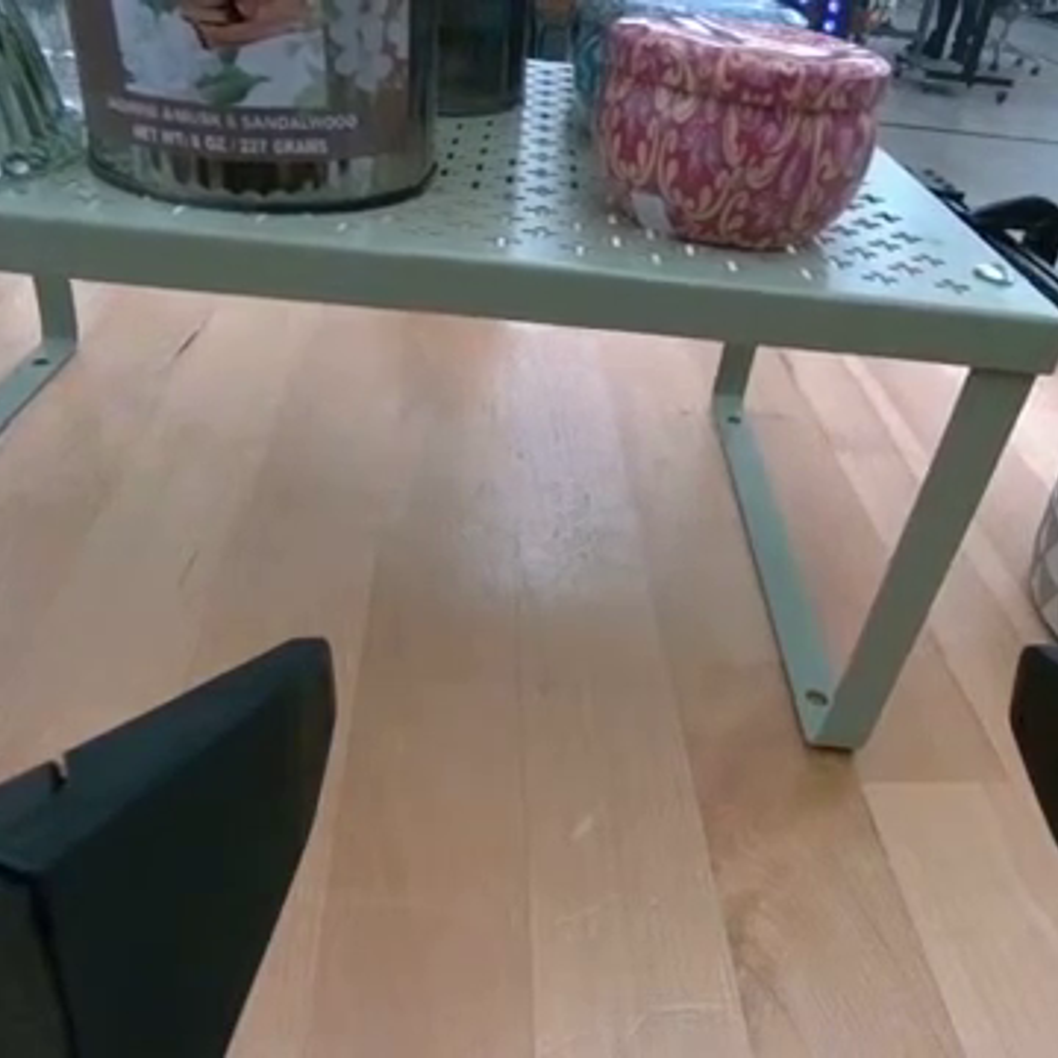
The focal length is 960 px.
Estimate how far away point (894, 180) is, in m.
0.27
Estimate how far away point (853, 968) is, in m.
0.22
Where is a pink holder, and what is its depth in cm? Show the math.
Pixel: (733, 121)
Edge pixels: (601, 111), (870, 155)
Span in pixels = sqrt((870 - 601)^2 + (155 - 111)^2) = 273 px
True span ≈ 5.7 cm
Distance from the camera = focal length * true span / span in pixels = 960 * 5.7 / 273 = 20.0 cm
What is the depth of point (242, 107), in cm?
17.2
